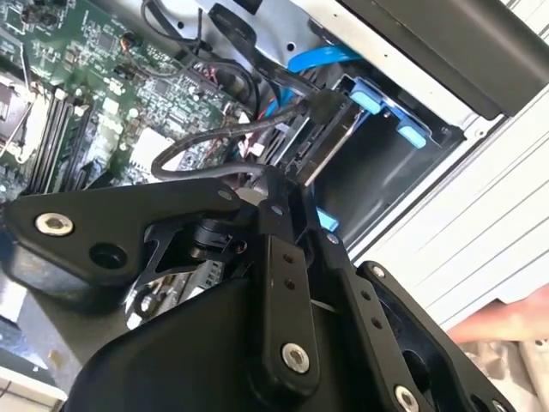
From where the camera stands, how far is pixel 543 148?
1.065 ft

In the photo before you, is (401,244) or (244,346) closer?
(244,346)

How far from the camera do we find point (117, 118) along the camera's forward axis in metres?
0.34

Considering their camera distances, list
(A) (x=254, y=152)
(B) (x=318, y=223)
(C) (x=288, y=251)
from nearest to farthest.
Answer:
1. (C) (x=288, y=251)
2. (B) (x=318, y=223)
3. (A) (x=254, y=152)

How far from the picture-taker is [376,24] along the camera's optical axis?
143 millimetres

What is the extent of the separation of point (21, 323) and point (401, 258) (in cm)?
40.3

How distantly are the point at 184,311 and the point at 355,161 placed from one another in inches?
8.94

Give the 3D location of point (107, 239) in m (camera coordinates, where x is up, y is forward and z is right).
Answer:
(-0.008, 0.073, -0.036)

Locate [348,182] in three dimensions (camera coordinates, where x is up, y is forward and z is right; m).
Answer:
(0.017, 0.267, 0.059)

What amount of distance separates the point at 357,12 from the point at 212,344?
0.14 meters

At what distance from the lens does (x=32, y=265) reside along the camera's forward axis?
2.50 inches

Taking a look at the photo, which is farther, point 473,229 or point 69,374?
point 473,229

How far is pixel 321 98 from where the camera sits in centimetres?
13.8

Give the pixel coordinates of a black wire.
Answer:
[257,129]

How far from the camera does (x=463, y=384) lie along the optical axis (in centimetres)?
8.2

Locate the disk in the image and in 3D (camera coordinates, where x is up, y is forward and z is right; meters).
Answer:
(333, 137), at (0.038, 0.192, 0.034)

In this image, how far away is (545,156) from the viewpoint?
32.8 cm

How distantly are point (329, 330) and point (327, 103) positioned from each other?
0.290 feet

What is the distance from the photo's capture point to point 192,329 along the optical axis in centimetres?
6.9
